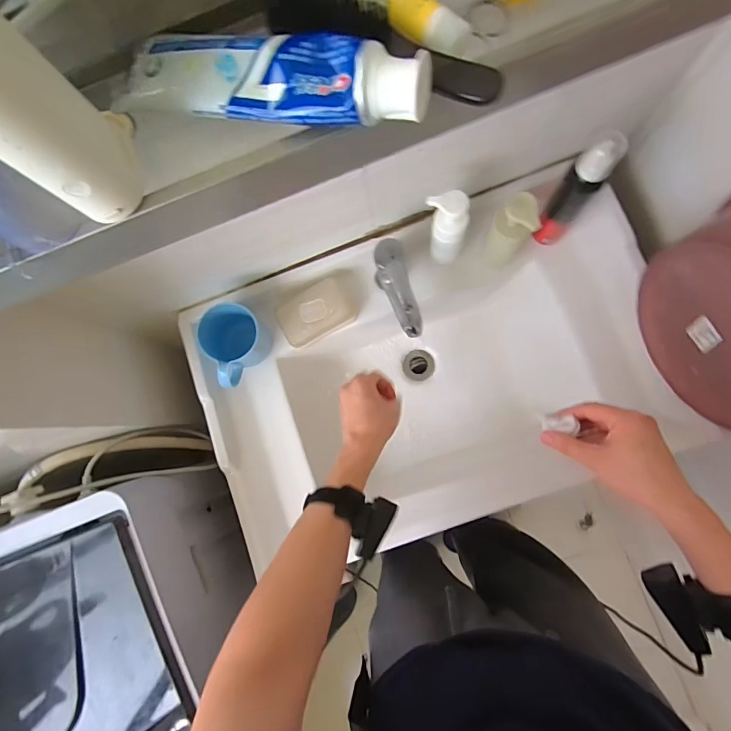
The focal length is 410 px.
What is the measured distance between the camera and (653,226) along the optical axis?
64.2cm

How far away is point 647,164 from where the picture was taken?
620mm

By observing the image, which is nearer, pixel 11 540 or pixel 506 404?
pixel 11 540

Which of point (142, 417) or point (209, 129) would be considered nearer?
point (209, 129)

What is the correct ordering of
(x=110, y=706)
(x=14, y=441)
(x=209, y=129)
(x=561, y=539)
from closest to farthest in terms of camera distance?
(x=209, y=129) → (x=110, y=706) → (x=14, y=441) → (x=561, y=539)

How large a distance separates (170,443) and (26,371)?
0.835 ft

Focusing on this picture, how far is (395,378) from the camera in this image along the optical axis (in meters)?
0.804

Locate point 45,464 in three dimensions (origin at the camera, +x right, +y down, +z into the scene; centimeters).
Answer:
(-44.9, 13.9, 57.3)

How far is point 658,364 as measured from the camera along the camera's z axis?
0.583m

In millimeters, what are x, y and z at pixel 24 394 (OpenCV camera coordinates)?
(-395, 34, 474)

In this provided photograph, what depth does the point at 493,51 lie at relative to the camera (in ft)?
0.795

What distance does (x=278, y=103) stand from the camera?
227 mm

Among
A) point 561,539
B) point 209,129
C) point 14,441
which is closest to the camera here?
point 209,129

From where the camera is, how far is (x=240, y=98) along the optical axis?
0.233 m

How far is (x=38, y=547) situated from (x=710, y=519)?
750mm

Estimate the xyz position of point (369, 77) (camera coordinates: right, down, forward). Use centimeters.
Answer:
(0.2, -14.6, 20.7)

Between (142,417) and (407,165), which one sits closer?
(407,165)

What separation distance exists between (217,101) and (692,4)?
31.5 cm

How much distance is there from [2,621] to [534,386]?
1.041 meters

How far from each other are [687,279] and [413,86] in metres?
0.465

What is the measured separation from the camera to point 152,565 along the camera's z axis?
518 millimetres

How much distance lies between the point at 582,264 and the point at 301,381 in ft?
1.611

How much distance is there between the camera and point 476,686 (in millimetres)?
397
